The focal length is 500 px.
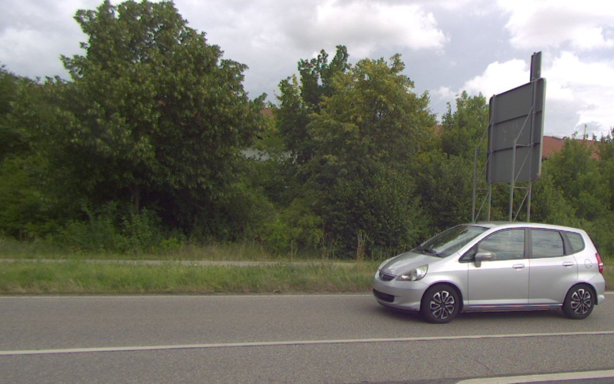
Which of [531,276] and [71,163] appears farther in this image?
[71,163]

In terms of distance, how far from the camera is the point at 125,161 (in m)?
17.3

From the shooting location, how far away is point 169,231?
19.2m

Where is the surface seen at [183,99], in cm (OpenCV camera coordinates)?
(-388, -280, 1681)

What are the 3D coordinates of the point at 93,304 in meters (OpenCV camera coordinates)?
(-3.14, 1.62, 7.86)

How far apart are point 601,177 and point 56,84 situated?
23.3 meters

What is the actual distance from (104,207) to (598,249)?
1427cm

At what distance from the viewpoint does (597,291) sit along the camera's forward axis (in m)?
7.67

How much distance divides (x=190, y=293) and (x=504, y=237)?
5.26 m

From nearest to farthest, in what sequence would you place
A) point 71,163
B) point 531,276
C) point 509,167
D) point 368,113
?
point 531,276
point 509,167
point 71,163
point 368,113

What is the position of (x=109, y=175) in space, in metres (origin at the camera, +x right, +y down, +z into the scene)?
(-6.56, -0.50, 17.95)

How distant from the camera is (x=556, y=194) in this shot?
21.9 metres

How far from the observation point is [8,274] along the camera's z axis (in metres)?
9.32

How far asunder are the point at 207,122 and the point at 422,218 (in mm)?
8288

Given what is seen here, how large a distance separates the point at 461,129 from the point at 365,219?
8.21 m

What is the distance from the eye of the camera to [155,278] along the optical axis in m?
9.56

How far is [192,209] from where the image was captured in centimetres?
2285

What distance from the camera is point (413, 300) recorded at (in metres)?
8.39

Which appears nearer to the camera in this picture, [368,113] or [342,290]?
[342,290]

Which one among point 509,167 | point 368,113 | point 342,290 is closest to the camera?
point 342,290

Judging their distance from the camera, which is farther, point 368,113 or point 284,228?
point 368,113

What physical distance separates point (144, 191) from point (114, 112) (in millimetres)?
7179

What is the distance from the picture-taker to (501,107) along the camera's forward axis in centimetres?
1349
